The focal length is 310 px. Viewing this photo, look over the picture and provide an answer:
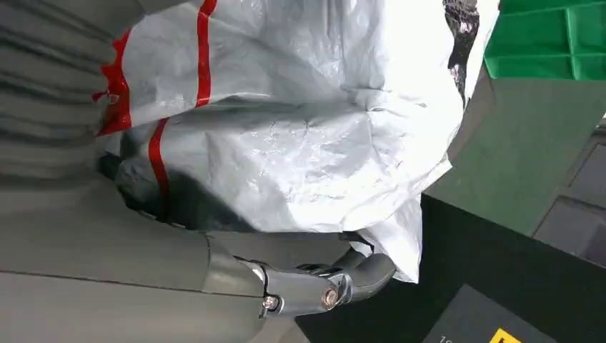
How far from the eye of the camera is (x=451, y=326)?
193 mm

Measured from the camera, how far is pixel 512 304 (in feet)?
0.605

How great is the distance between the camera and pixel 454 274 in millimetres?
214
